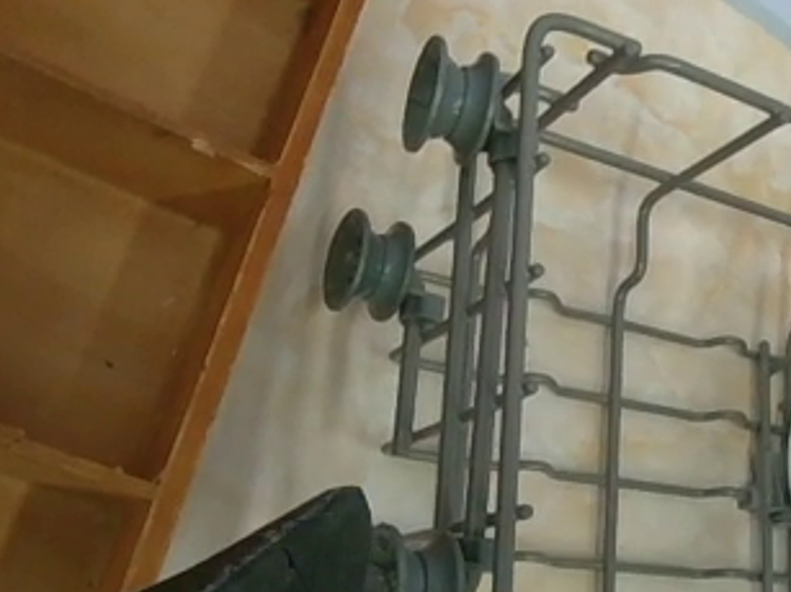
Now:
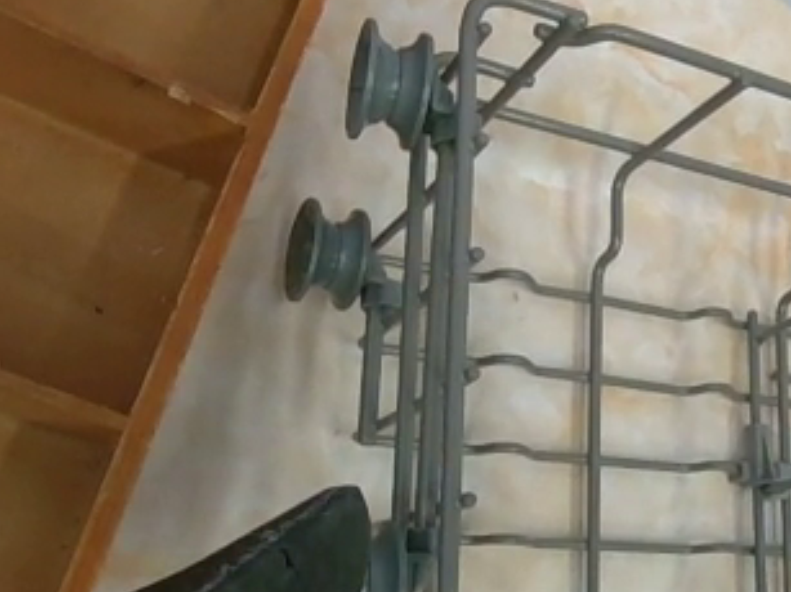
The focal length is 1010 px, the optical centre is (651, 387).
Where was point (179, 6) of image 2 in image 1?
[186, 46]
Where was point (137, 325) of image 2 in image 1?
[149, 379]
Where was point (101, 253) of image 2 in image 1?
[111, 304]
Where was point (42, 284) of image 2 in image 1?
[50, 338]
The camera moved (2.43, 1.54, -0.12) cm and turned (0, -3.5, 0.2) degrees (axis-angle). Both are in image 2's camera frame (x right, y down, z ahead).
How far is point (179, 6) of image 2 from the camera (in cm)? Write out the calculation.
Same point in image 1: (186, 46)
Lens distortion: small
Corrected for the turn = (186, 46) rotated by (0, 3.5, -0.2) degrees = (258, 56)
Shift in x = 258 - 179 = 79 px
Pixels from centre = 258 - 651 = -393 px
Depth = (focal length × move right - pixels from centre × move ahead) / shift = (1010 × 2.43 - (-393) × (-0.12)) / 79 = (2454.3 - 47.16) / 79 = 2407.14 / 79 = 30.5 cm
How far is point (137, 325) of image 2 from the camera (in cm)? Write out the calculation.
Same point in image 1: (149, 379)
Lens distortion: small
Corrected for the turn = (149, 379) rotated by (0, 3.5, -0.2) degrees = (224, 381)
Shift in x = 224 - 137 = 87 px
Pixels from centre = 224 - 651 = -427 px
Depth = (focal length × move right - pixels from centre × move ahead) / shift = (1010 × 2.43 - (-427) × (-0.12)) / 87 = (2454.3 - 51.24) / 87 = 2403.06 / 87 = 27.6 cm
